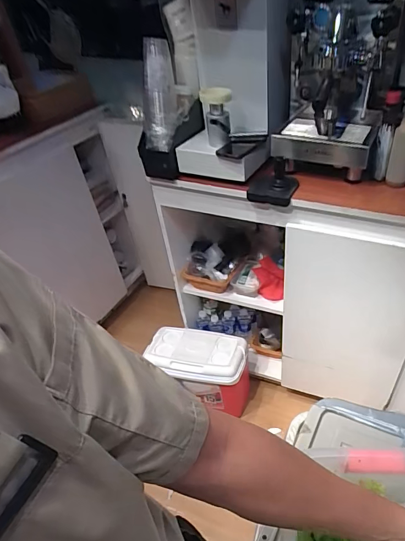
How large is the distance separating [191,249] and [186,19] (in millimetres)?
644

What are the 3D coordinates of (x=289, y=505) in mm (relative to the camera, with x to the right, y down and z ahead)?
(76, 208, 289)

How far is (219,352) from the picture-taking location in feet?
4.80

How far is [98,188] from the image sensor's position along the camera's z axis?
2.21 m

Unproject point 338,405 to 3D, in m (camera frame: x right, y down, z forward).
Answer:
(0.268, 0.263, 0.670)

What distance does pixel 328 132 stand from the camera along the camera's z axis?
1.12m

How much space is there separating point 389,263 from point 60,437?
41.00 inches

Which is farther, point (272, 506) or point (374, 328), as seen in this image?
point (374, 328)

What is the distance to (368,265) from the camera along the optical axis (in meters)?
1.08

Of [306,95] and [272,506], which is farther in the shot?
[306,95]

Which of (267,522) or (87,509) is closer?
(87,509)

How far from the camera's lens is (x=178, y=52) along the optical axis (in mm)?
1346

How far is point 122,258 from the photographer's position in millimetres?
2408

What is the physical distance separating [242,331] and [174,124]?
849 mm

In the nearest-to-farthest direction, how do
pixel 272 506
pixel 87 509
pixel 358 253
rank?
pixel 87 509, pixel 272 506, pixel 358 253

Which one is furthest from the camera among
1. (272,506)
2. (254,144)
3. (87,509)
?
(254,144)

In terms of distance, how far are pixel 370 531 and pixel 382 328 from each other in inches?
37.58

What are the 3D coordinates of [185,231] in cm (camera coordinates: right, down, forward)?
(-4.7, -12.9, 161.8)

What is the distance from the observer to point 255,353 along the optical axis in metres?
1.66

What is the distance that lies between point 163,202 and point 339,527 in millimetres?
1173

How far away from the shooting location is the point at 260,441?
0.30 m

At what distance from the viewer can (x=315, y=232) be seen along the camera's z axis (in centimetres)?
113.0

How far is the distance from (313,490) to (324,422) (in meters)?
0.40
